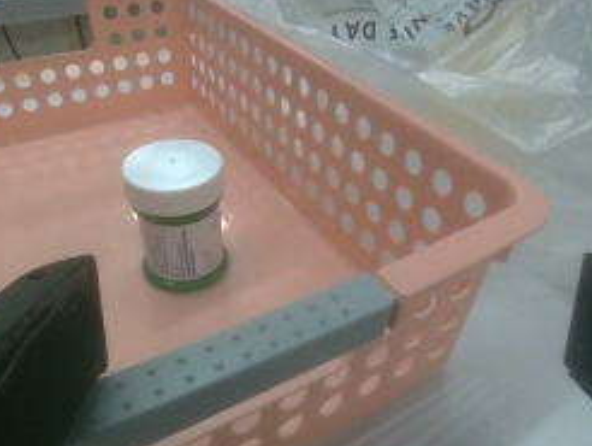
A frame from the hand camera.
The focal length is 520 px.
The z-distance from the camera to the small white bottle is 20.7 cm.
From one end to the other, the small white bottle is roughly 6.4 cm.
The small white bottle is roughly 3.3 cm across.
